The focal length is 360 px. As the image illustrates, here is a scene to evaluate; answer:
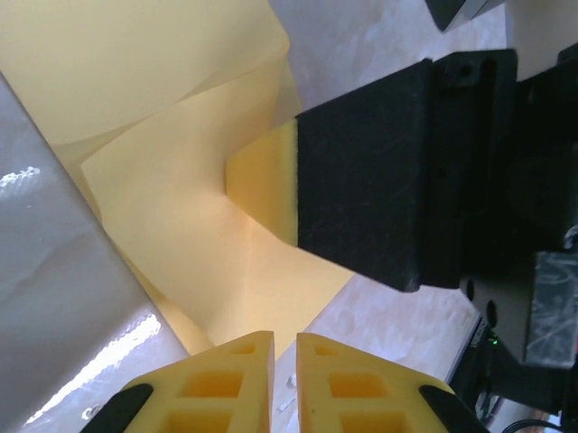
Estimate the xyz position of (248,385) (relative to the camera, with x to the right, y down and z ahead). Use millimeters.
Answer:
(-6, 30, 64)

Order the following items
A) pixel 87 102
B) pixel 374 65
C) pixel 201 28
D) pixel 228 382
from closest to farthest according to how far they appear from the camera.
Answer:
pixel 228 382
pixel 87 102
pixel 201 28
pixel 374 65

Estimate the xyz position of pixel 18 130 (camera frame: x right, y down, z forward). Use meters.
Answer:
(-0.062, -0.021, 0.082)

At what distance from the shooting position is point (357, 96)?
0.084 metres

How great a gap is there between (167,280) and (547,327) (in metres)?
0.097

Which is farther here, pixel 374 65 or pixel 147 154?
pixel 374 65

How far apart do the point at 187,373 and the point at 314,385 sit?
0.97 inches

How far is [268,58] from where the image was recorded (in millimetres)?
137

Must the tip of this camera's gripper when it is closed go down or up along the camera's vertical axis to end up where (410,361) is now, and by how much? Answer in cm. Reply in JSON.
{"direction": "down", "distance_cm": 6.6}

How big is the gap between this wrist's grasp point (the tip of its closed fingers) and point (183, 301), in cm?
4.1

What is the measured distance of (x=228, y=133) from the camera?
0.413 feet

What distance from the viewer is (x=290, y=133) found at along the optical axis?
0.092 meters

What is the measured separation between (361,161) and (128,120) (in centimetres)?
6.6

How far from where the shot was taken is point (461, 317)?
32.6 centimetres

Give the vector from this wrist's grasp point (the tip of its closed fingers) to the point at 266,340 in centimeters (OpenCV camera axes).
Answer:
(-0.5, -0.6, -1.0)

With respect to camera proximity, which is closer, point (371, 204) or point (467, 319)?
point (371, 204)

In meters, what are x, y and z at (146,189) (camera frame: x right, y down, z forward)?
(-0.041, -0.009, 0.105)

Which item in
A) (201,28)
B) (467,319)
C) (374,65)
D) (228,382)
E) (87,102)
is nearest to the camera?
(228,382)

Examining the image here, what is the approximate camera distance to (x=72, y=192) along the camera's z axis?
91 mm

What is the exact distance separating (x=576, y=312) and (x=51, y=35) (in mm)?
125

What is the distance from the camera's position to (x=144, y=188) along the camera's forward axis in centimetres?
10.5

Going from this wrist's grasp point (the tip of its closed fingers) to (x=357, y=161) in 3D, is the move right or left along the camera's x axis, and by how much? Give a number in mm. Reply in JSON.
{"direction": "right", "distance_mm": 17}

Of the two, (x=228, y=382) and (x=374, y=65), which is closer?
(x=228, y=382)

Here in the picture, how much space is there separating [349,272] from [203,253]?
0.298 feet

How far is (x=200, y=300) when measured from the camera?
12.1cm

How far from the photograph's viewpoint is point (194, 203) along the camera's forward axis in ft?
0.385

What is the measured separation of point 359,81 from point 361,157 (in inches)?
4.56
